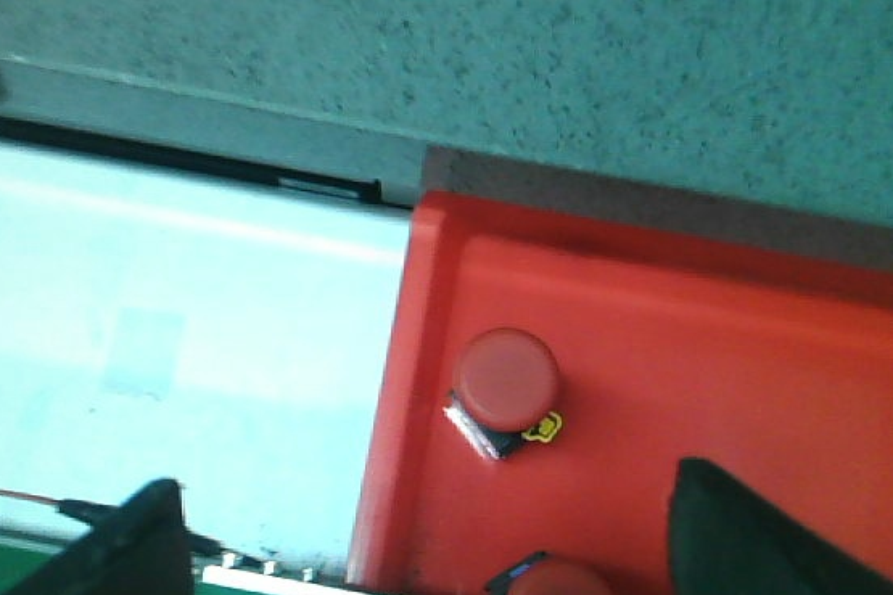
Give me the fingertip distance to the red tray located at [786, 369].
A: 14.6 centimetres B: 110.5 centimetres C: 28.7 centimetres D: 56.3 centimetres
C

